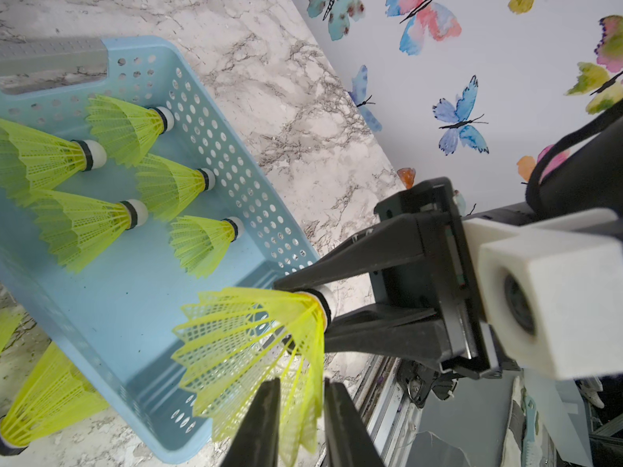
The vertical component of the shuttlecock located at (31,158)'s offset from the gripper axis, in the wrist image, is 1.9 inches up.
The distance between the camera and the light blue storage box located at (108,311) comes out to 9.7 inches.
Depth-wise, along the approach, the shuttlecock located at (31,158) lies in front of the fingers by 5.9 inches.
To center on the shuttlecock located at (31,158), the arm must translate left.
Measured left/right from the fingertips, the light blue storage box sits 7.0 inches left.
